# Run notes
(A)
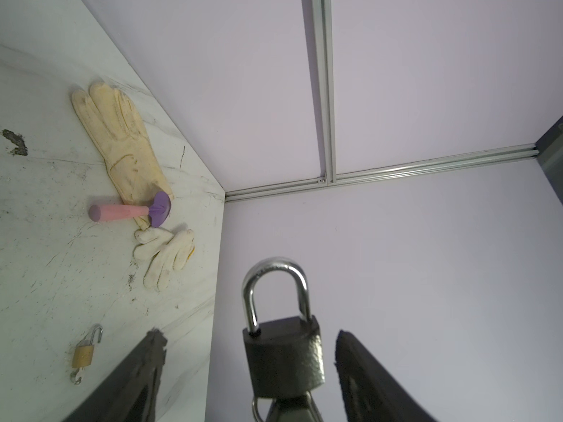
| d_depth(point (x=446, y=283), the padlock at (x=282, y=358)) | 594 mm. |
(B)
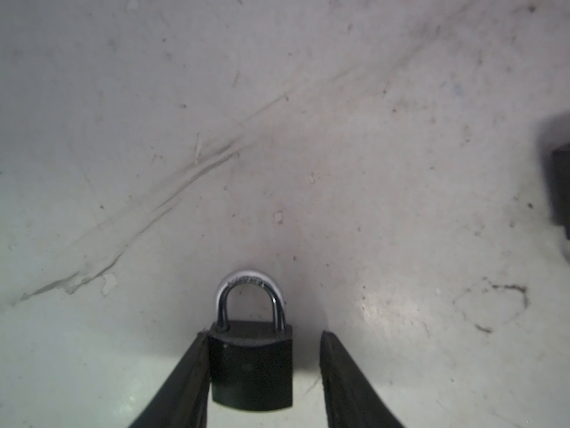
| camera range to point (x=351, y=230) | 90 mm. |
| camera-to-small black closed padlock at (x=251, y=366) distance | 84 mm. |
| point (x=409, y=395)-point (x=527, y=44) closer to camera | Point (x=527, y=44). |
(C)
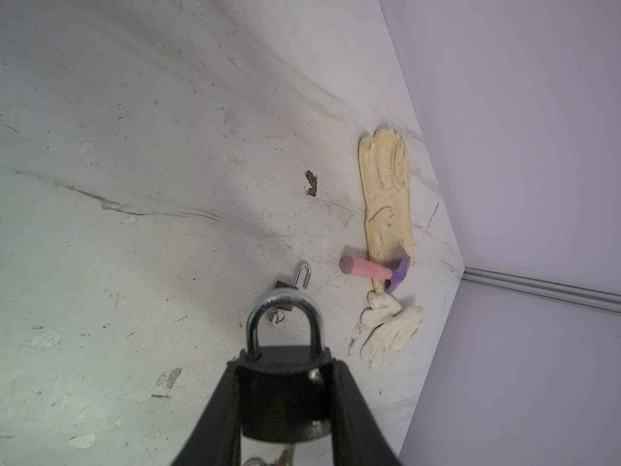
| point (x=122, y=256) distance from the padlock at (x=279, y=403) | 185 mm. |
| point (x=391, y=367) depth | 536 mm. |
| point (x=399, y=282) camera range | 479 mm. |
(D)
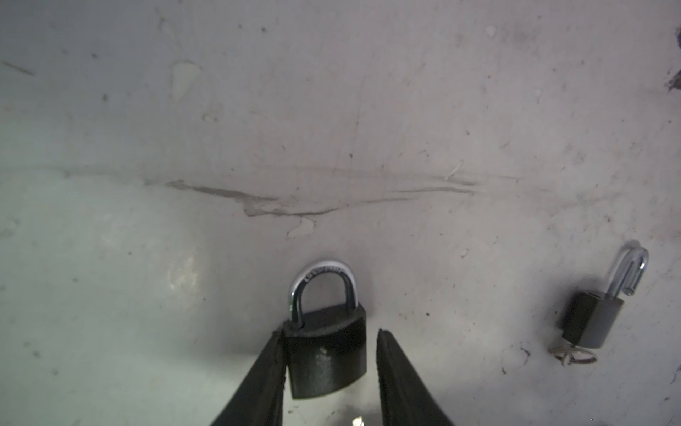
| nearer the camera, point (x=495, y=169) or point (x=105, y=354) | Point (x=105, y=354). |
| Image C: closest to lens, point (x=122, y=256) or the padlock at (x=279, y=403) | The padlock at (x=279, y=403). |
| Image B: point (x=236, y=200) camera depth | 89 mm. |
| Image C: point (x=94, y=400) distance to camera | 192 mm. |
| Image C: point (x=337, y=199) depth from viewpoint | 370 mm. |
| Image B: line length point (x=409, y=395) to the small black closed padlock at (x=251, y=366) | 67 mm. |
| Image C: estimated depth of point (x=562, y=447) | 551 mm. |
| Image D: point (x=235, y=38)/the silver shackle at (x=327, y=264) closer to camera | Point (x=235, y=38). |
